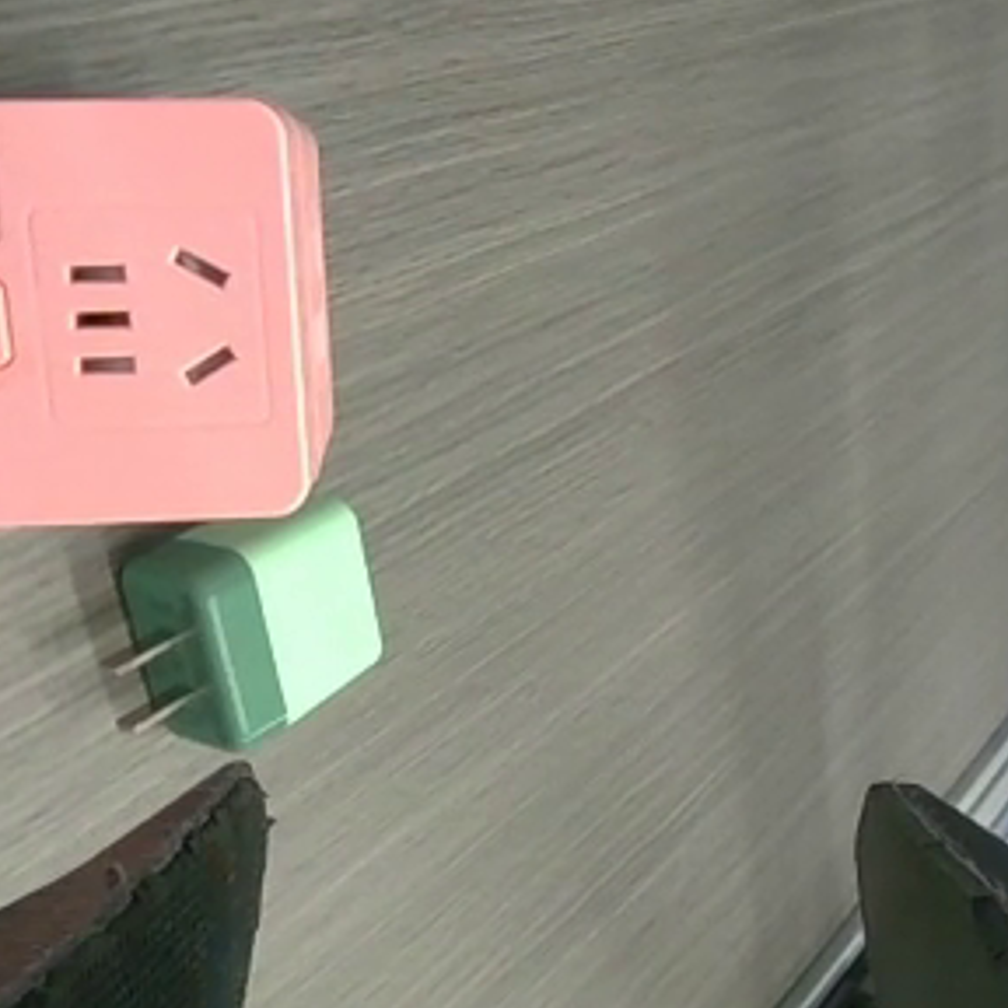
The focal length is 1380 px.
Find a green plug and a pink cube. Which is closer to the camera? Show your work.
Green plug: at (257, 631), depth: about 27.2 cm
Pink cube: at (92, 313), depth: about 19.1 cm
Compare the depths: 19.1 < 27.2
Answer: pink cube
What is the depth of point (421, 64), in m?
0.320
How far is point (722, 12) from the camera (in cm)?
41.7
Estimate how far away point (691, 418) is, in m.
0.442
